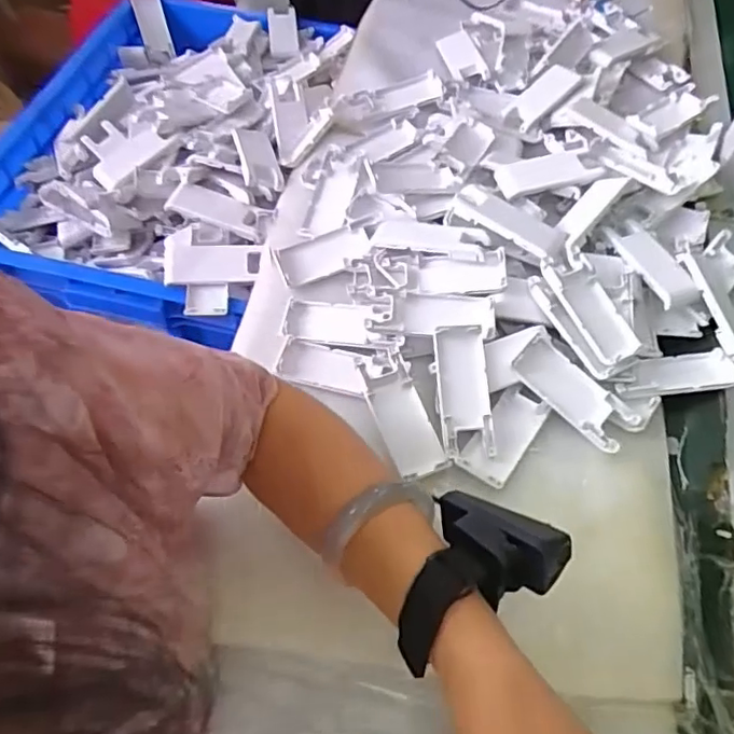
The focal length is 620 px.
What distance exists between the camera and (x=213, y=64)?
78.8 centimetres

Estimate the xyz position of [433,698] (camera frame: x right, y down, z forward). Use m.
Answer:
(0.042, 0.208, 0.386)

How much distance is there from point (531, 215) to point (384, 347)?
20.0cm

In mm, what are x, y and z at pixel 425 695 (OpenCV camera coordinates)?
(37, 207, 388)

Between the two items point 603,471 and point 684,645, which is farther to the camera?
point 603,471

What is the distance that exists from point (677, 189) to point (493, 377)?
0.270 metres

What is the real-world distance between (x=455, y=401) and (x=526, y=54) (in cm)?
46.9

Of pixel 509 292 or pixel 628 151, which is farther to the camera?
pixel 628 151

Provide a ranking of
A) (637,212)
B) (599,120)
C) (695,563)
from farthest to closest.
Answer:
(599,120), (637,212), (695,563)

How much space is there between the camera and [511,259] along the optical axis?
0.549m

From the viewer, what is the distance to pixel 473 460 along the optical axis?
0.459 m

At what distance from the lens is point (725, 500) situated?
46.4 cm

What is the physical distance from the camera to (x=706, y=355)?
20.46 inches

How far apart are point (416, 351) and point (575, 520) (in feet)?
0.598

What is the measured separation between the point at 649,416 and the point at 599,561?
0.132 metres

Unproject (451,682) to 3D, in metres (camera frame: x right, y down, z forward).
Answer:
(0.038, 0.141, 0.275)

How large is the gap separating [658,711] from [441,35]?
0.750 m

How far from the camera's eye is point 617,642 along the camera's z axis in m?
0.396

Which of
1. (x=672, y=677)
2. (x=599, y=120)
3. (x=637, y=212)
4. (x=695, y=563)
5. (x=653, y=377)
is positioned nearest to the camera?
(x=672, y=677)

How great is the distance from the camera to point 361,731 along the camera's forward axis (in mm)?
382

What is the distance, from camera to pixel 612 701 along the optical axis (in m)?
0.383

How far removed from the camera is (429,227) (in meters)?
0.556

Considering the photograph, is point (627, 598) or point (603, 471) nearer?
point (627, 598)
